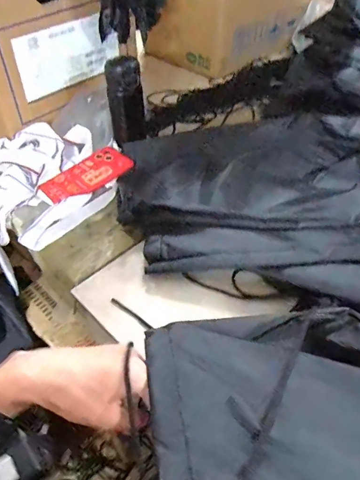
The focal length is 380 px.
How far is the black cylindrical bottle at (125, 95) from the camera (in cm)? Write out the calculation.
Edges: (120, 55), (131, 141)
Physical size parallel to the image plane: about 15.7 cm
Apparent size = sqrt((131 - 120)^2 + (141 - 55)^2) = 87 px
Distance = focal length * physical size / apparent size = 380 * 15.7 / 87 = 68.6 cm
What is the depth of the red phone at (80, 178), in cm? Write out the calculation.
Edges: (49, 199), (125, 154)
Physical size parallel to the image plane: about 15.4 cm
Apparent size = sqrt((125 - 49)^2 + (199 - 154)^2) = 88 px
Distance = focal length * physical size / apparent size = 380 * 15.4 / 88 = 66.5 cm
